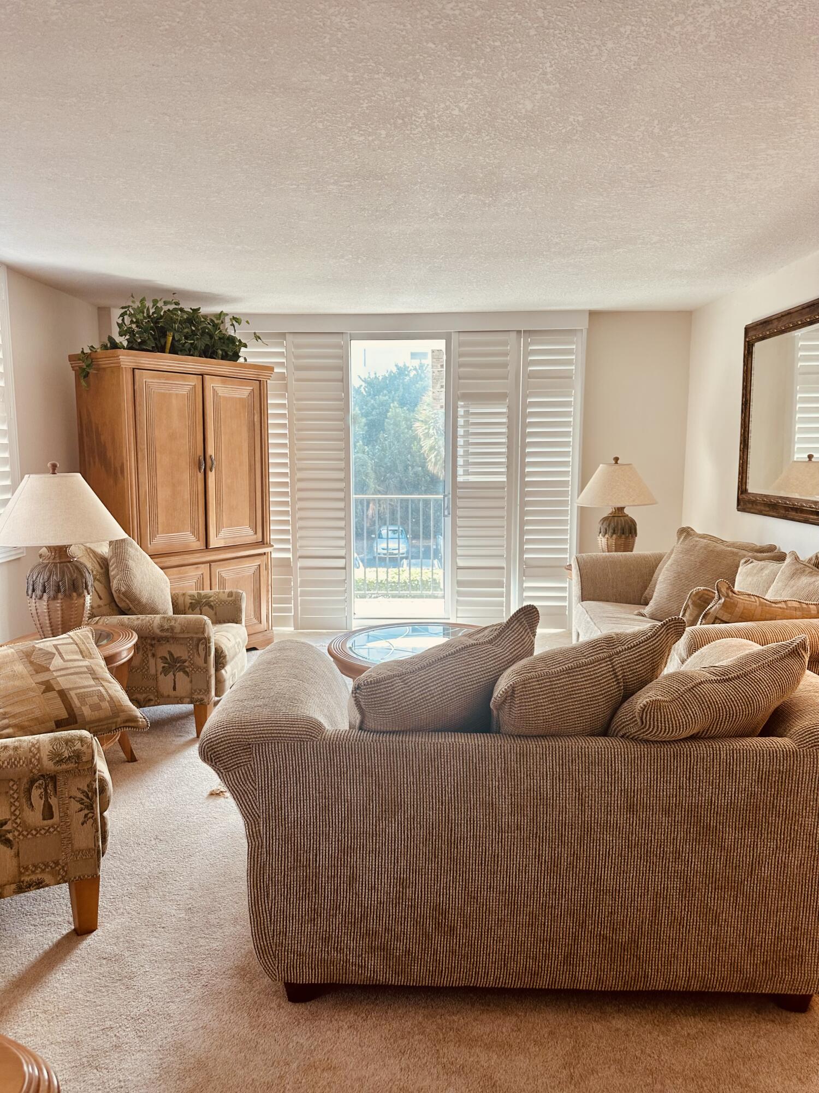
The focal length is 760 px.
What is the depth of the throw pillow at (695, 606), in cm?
299.6
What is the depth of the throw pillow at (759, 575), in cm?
338.7
